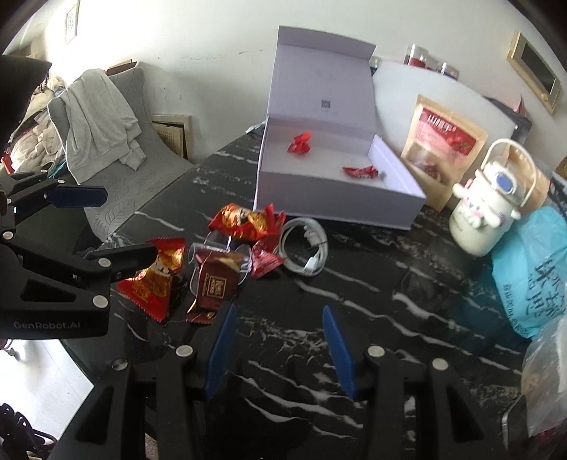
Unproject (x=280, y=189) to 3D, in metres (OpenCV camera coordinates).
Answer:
(-0.003, -0.046, 0.254)

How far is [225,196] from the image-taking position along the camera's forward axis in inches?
11.54

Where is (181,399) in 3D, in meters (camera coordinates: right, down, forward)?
(-0.029, 0.048, 0.047)

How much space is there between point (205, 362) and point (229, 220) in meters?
0.169

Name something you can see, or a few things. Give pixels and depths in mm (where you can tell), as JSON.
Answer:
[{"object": "crumpled red wrapper", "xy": [299, 142], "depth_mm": 386}, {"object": "red candy", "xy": [361, 172], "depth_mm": 363}, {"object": "red-gold packet", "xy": [155, 280], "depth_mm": 162}, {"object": "cream character bottle", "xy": [490, 210]}, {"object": "open white box", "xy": [335, 203], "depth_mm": 268}, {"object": "coiled white cable", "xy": [306, 247]}]

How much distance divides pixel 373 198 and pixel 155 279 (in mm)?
250

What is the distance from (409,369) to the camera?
6.1cm

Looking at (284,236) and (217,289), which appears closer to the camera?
(217,289)

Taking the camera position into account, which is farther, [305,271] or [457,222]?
[457,222]

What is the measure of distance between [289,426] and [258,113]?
2.679ft

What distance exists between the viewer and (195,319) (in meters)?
0.168

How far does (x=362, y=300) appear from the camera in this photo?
20.6 cm

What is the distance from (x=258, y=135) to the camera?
45.7 centimetres

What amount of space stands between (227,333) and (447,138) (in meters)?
0.406

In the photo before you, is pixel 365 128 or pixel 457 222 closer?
pixel 457 222

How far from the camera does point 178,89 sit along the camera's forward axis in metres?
0.746

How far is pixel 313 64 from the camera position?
402mm

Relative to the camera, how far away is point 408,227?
0.293 metres
